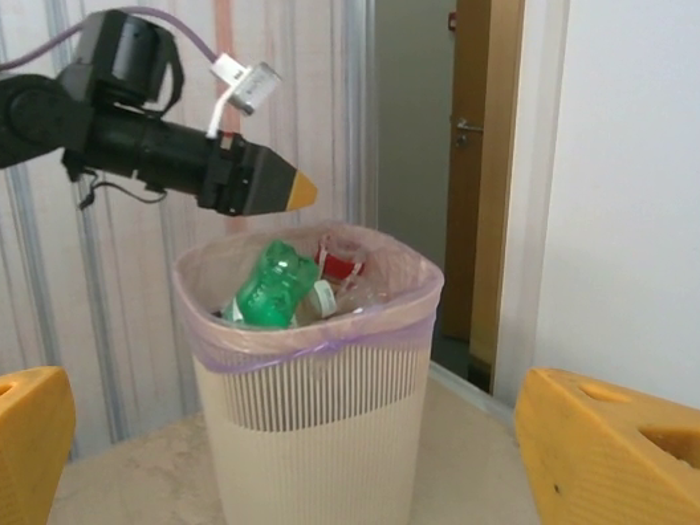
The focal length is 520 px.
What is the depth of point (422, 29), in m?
2.482
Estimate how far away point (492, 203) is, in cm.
81.3
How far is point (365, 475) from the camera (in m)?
0.517
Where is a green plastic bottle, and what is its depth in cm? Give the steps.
Pixel: (283, 279)
Edge pixels: (249, 277), (296, 306)
Size in pixels = sqrt((296 - 249)^2 + (306 - 277)^2) = 55 px
Physical size: about 5.7 cm
Distance = focal length * physical size / size in pixels = 520 * 5.7 / 55 = 53.9 cm
